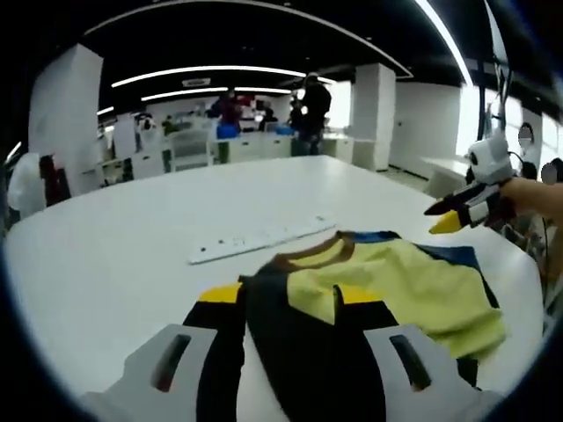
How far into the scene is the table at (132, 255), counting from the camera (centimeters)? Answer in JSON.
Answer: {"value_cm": 23.0}
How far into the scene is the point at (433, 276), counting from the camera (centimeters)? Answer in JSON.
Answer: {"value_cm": 17.0}
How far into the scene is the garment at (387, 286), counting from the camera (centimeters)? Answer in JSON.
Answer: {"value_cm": 19.6}
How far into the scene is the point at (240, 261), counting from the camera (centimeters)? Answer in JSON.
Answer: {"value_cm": 25.7}
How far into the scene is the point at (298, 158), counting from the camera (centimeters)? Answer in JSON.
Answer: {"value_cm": 92.8}
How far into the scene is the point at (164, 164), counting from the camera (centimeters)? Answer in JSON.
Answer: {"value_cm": 165.3}
